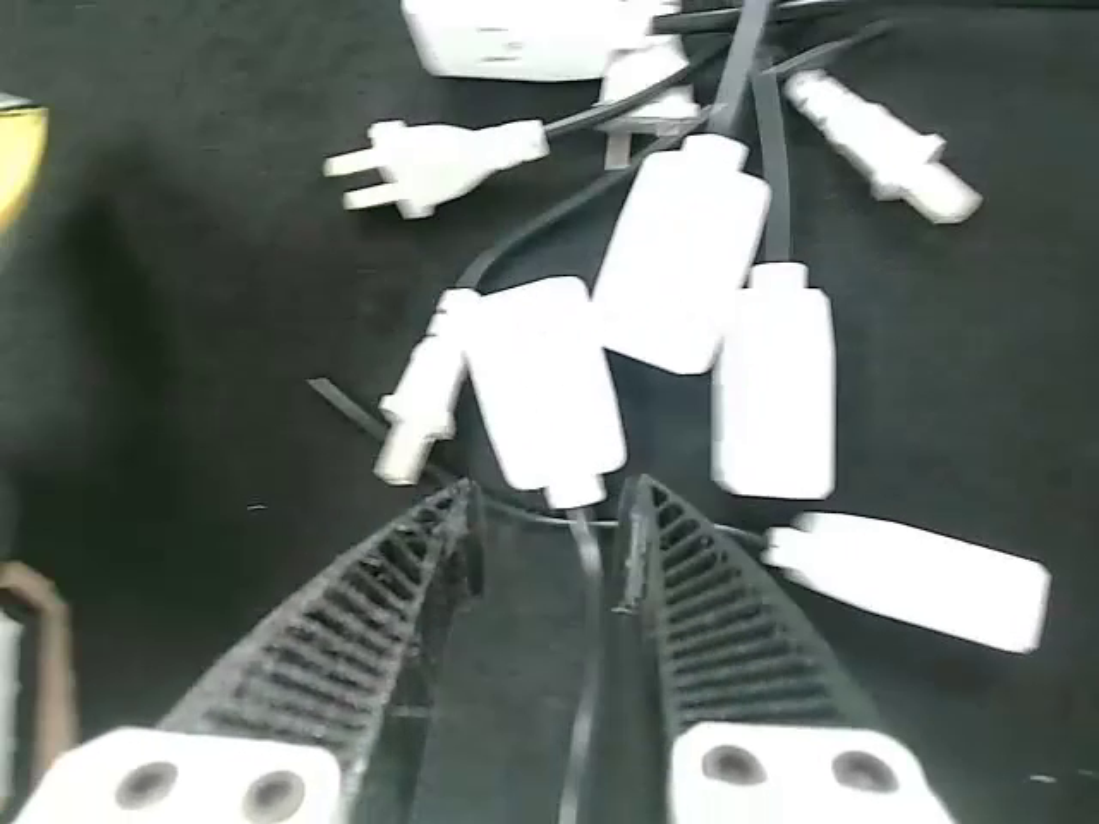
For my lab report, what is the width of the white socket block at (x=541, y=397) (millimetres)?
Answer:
32
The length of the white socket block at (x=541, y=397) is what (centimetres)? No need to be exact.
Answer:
6
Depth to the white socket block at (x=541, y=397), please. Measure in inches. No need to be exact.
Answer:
7
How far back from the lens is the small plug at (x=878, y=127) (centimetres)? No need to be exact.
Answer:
19
